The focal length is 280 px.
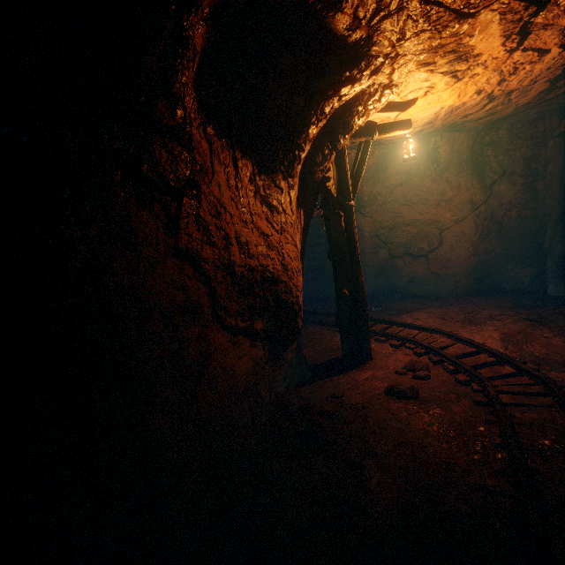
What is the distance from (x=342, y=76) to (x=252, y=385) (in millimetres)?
3972

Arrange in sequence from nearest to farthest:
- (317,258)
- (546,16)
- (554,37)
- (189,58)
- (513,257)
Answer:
(189,58) → (546,16) → (554,37) → (513,257) → (317,258)

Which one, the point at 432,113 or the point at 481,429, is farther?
the point at 432,113

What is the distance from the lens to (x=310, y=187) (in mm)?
4711

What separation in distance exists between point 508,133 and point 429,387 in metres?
7.34

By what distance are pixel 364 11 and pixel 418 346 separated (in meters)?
5.12

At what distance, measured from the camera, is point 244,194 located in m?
3.47

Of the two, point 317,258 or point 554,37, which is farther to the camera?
point 317,258

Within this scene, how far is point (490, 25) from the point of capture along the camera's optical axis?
316cm

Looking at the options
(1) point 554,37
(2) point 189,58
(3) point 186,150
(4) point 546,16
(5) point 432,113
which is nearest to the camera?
(2) point 189,58

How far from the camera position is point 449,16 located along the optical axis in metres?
2.77

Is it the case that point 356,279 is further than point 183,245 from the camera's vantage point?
Yes

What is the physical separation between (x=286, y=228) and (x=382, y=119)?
3.30m

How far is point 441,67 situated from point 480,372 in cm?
447

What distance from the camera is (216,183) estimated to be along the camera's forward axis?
9.83 feet

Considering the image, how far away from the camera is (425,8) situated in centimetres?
256

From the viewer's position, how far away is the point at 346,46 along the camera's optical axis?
9.64 feet

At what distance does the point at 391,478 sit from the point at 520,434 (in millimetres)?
1541

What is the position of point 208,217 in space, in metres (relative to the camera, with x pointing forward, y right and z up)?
(2.93, -0.76, 0.67)

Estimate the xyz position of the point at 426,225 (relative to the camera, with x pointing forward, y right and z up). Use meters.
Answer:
(8.71, 4.45, 1.76)

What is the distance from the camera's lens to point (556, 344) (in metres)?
4.97

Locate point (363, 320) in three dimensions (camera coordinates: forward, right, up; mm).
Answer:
(5285, 1511, -718)

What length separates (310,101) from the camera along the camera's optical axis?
3492mm
